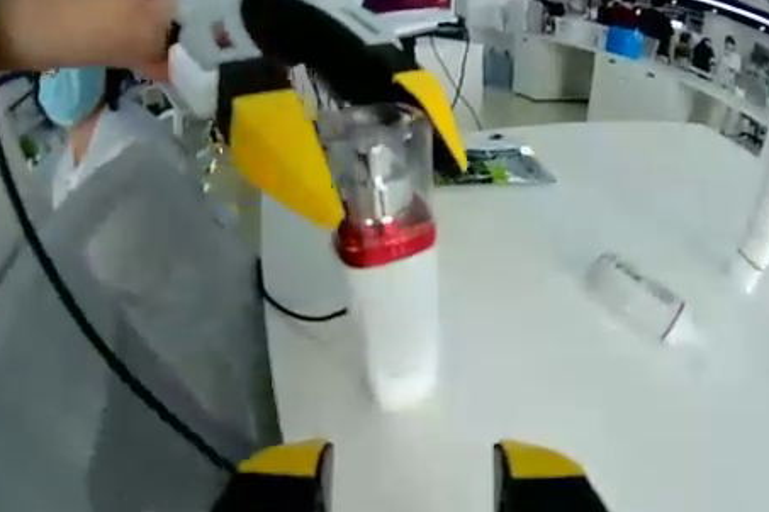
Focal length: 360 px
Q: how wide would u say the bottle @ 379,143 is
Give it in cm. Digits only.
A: 4
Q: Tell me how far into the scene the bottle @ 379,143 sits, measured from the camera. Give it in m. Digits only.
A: 0.11
